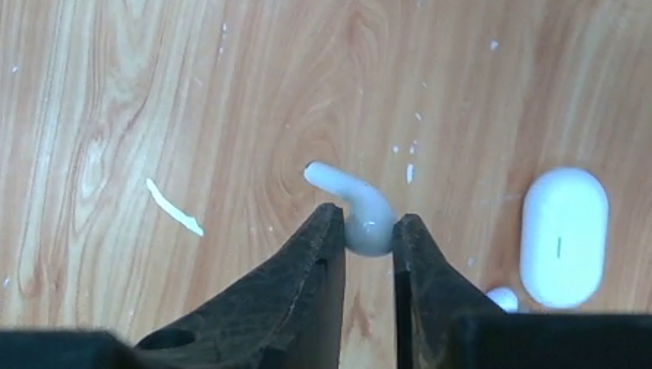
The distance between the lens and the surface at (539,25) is 28 cm.
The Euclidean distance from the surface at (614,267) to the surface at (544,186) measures 7 cm.
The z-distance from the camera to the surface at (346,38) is 28 cm.
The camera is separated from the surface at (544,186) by 28 cm.
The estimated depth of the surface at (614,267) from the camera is 31 cm.
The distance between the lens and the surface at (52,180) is 28 cm.
